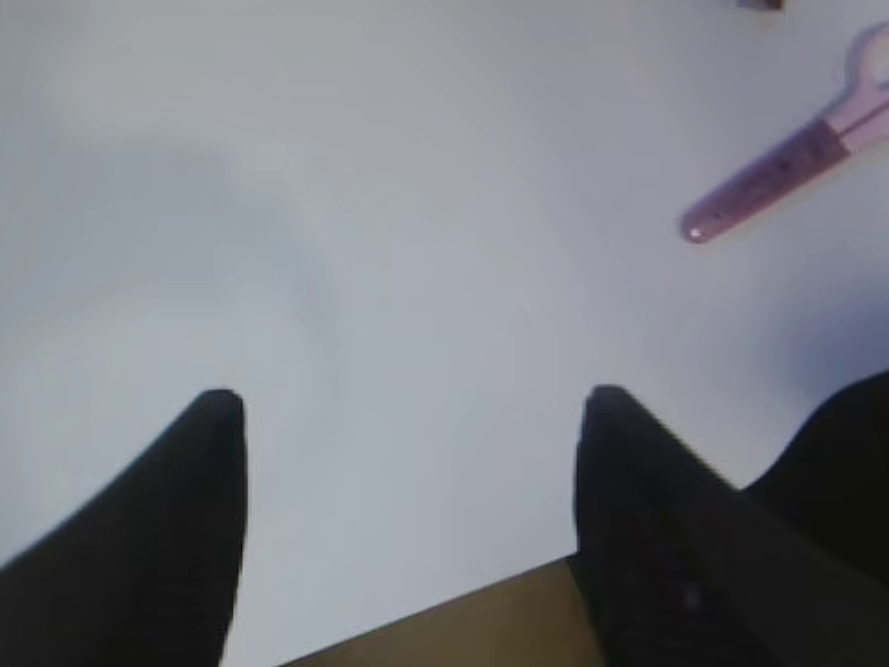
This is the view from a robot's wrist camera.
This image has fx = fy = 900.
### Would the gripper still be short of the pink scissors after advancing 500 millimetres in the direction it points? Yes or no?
No.

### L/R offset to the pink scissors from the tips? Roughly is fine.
182 millimetres right.

